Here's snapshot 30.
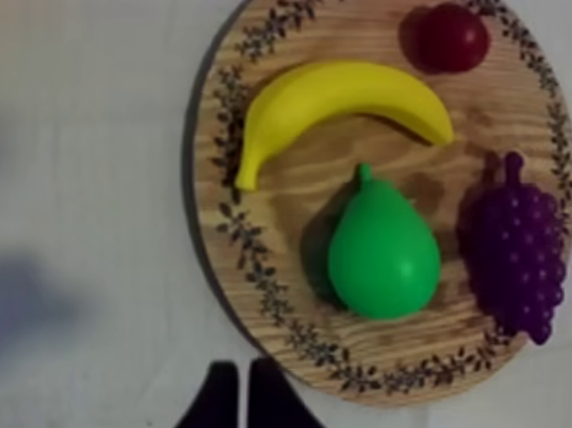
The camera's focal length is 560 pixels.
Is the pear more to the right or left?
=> right
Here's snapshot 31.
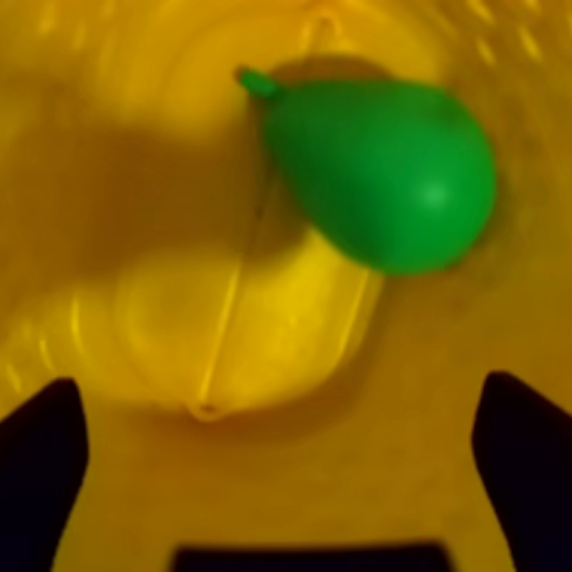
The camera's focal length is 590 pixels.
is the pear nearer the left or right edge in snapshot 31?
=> right
